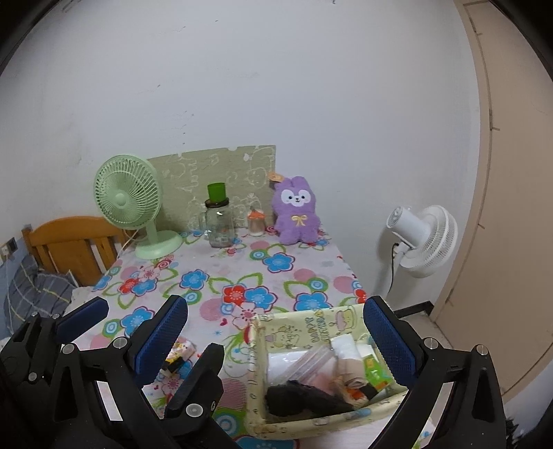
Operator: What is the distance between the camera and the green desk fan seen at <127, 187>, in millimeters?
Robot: The green desk fan seen at <127, 187> sits about 427 mm away.
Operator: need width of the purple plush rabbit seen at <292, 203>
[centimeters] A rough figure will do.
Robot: About 12 cm, judging by the image.
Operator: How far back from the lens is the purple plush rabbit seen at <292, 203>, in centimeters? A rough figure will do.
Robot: The depth is 62 cm.
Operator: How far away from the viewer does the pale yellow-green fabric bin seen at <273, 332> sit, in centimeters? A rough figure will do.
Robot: Depth: 27 cm.
